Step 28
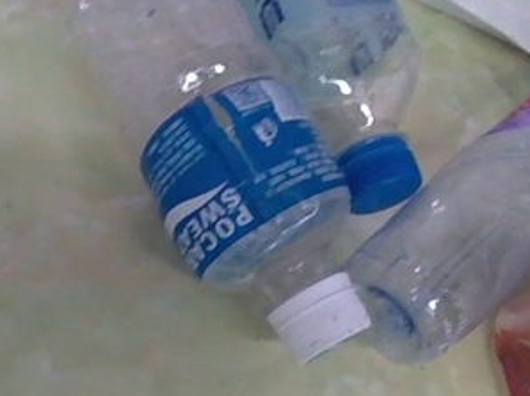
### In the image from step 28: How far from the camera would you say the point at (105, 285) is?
About 25.6 centimeters.

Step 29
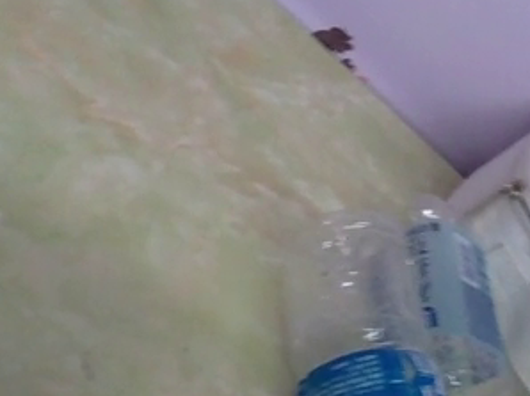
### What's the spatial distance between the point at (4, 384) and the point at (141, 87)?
About 18.4 centimeters.

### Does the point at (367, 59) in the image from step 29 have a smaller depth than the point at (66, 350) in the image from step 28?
Nope.

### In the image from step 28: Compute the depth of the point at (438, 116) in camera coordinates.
About 33.4 centimeters.

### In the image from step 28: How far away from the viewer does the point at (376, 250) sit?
About 24.2 centimeters.

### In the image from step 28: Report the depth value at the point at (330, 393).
About 25.7 centimeters.

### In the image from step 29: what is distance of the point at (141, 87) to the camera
About 37.4 centimeters.

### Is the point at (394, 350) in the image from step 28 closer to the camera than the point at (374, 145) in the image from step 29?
Yep.

